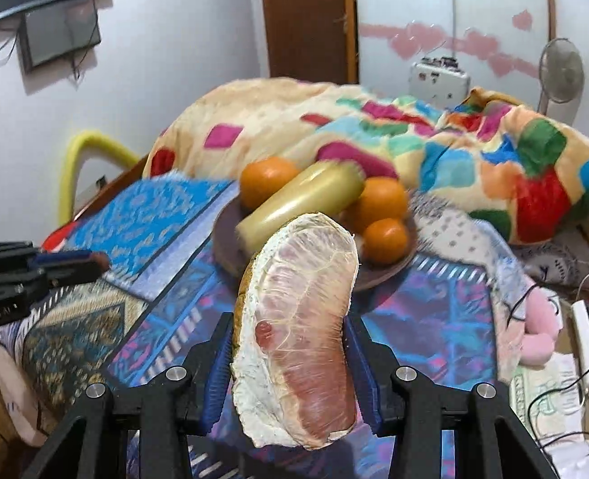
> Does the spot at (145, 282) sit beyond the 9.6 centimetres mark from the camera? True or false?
true
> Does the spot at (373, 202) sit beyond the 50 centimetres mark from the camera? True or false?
false
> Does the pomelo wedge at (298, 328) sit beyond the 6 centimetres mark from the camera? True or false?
true
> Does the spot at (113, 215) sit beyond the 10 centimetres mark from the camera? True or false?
true
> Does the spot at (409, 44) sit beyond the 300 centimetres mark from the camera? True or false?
false
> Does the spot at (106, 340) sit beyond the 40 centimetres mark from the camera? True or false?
false
